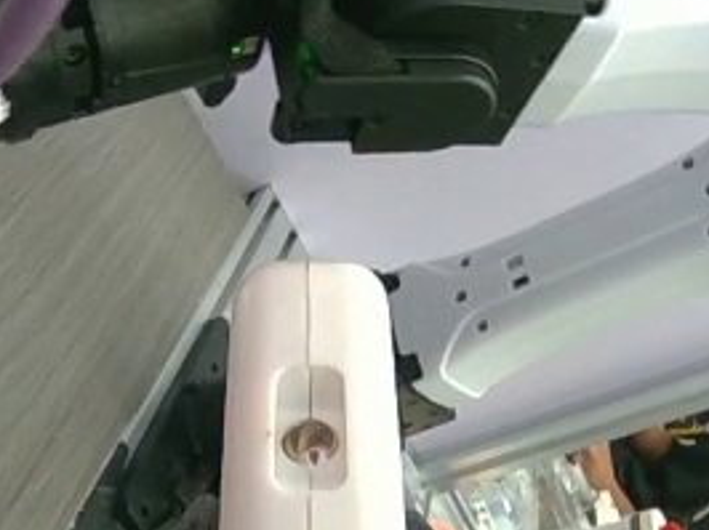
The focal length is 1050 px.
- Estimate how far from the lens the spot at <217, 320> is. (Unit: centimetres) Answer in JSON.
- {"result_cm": 64.7}
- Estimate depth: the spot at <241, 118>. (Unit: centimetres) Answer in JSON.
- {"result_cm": 81.9}
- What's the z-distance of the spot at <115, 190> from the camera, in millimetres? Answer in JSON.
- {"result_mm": 615}
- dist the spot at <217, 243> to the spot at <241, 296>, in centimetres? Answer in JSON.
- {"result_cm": 61.8}
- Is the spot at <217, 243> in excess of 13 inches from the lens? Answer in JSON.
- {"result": true}
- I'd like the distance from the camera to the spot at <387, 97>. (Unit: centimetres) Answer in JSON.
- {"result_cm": 28.2}
